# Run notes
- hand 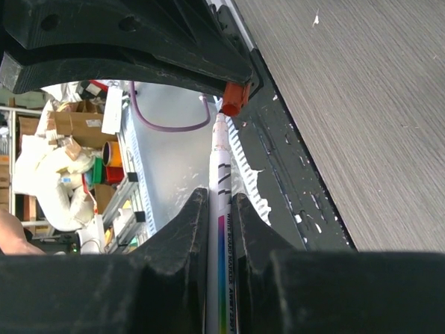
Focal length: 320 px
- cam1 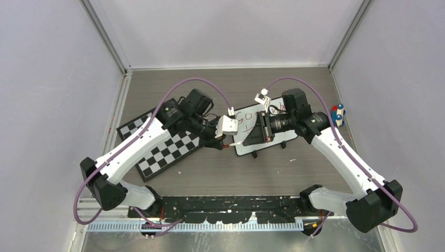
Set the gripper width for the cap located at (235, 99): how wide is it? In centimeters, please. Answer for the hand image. 1.5
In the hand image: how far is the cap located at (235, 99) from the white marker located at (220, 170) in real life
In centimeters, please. 5.5
